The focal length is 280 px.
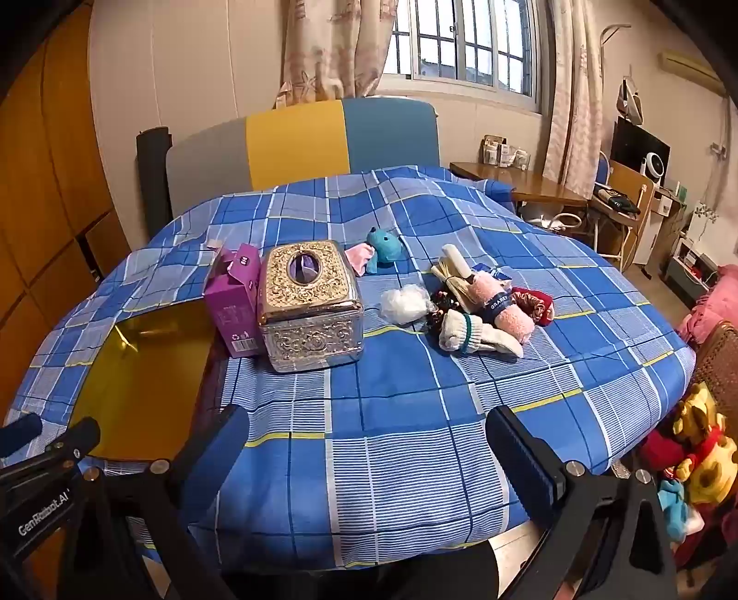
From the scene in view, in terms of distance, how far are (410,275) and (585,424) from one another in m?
0.391

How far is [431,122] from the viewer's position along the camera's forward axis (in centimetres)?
93.4

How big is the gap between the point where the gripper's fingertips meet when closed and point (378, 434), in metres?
0.183

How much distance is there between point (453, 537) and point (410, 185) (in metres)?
0.831

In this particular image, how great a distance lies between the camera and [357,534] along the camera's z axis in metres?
0.215

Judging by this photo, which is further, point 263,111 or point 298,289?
point 263,111

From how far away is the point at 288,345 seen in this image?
0.319 m

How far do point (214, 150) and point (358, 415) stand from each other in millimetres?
1107

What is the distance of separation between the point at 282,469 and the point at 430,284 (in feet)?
1.264

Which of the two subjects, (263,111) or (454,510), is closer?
(454,510)

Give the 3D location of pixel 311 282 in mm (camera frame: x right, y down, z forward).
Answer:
(-64, -48, 326)

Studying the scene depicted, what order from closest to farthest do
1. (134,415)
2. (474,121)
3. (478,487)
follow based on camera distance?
1. (478,487)
2. (134,415)
3. (474,121)

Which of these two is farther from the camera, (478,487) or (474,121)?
(474,121)

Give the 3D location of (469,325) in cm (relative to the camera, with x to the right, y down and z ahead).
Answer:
(13.6, 0.3, 35.6)

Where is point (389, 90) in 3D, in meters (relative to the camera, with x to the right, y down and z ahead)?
(0.112, -1.123, 1.025)

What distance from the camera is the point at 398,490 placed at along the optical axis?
24.3 centimetres

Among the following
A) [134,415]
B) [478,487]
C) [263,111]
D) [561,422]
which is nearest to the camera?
[478,487]

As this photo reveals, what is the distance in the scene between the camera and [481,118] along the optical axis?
3.736ft

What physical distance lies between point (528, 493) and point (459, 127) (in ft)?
5.264

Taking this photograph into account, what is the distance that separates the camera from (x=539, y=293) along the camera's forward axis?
16.29 inches

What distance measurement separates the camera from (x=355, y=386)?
0.342 meters

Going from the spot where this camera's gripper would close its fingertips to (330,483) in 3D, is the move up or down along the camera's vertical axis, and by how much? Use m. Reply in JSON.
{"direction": "down", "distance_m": 0.122}

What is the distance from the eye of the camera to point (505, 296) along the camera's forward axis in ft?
1.303

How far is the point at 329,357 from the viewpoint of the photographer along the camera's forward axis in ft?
1.141

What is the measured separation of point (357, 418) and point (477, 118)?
5.187 feet

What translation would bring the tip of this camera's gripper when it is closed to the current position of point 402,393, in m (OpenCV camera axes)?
(0.042, 0.048, 0.202)

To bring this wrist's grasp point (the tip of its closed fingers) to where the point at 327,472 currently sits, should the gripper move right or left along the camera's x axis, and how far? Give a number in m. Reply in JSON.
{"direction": "left", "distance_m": 0.040}
